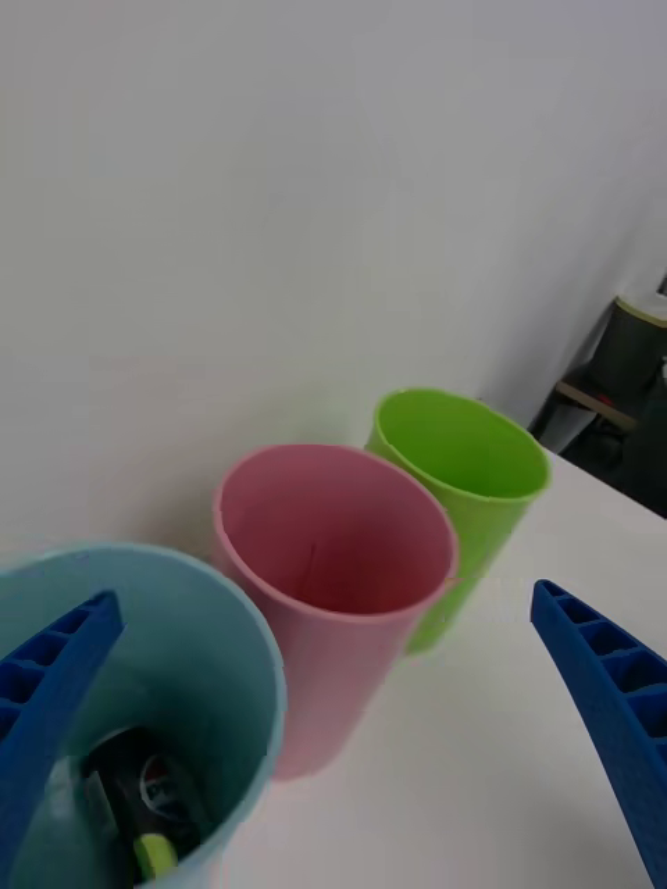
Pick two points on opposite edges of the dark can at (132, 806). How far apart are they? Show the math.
Real size ≈ 5.5 cm
Opposite edges: (100, 823), (177, 784)
Size in the image = √((177 - 100)² + (823 - 784)²) = 86 px
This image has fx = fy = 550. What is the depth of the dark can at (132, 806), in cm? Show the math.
Depth = focal length · real size / size in the image = 550 · 5.5 / 86 = 35.2 cm
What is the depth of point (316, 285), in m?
0.501
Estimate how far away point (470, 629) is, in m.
0.593
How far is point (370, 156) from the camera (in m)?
0.468
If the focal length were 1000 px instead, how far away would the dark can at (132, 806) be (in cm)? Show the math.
Depth = focal length · real size / size in the image = 1000 · 5.5 / 86 = 64.0 cm
